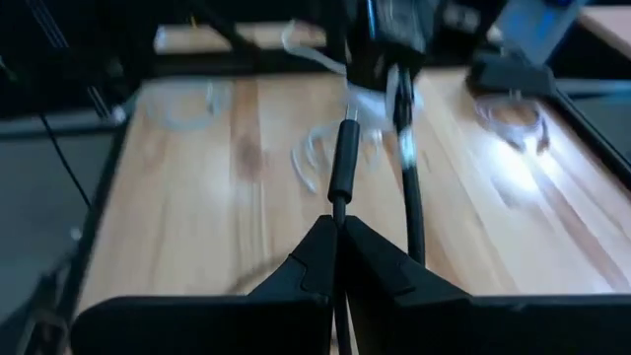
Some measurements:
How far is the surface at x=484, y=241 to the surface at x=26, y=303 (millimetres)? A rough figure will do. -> 494
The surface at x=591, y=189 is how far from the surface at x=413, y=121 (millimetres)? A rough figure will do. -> 270
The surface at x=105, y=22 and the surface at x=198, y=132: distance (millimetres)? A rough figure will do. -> 217
